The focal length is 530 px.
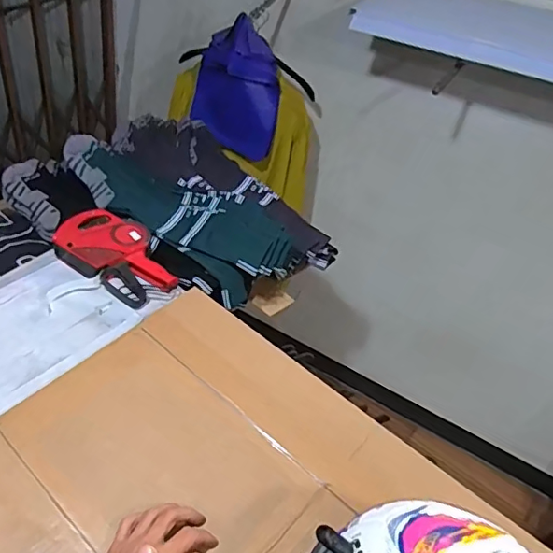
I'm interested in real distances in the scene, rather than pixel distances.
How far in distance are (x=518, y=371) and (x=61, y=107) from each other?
200.5cm

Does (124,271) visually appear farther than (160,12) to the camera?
No

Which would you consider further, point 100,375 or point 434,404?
point 434,404

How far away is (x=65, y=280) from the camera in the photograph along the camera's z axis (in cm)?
86.4

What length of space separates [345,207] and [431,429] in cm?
87.5

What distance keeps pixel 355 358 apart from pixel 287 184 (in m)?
0.833

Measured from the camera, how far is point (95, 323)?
32.21 inches

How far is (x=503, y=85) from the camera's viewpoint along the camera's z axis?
5.155 feet

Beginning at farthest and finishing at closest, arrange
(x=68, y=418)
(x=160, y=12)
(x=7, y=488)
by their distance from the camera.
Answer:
(x=160, y=12)
(x=68, y=418)
(x=7, y=488)

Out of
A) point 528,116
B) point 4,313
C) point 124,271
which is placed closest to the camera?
point 4,313

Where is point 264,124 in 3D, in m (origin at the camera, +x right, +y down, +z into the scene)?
(-0.048, -0.430, 1.591)

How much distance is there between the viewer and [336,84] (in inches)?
70.18

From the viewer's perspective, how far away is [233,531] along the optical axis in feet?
2.002

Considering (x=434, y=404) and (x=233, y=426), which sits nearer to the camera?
(x=233, y=426)

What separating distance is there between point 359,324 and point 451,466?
1.910 feet

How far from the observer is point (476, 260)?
1.864m

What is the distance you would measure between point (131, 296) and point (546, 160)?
1280 mm

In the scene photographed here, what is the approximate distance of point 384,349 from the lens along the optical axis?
2.108 metres

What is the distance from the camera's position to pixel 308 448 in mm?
715

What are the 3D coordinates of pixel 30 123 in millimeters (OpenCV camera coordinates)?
(-1028, -634, 2117)

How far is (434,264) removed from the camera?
6.373 feet

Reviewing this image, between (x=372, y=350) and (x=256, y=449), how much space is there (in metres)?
1.489

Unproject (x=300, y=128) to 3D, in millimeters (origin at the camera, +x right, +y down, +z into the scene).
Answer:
(51, -411, 1580)
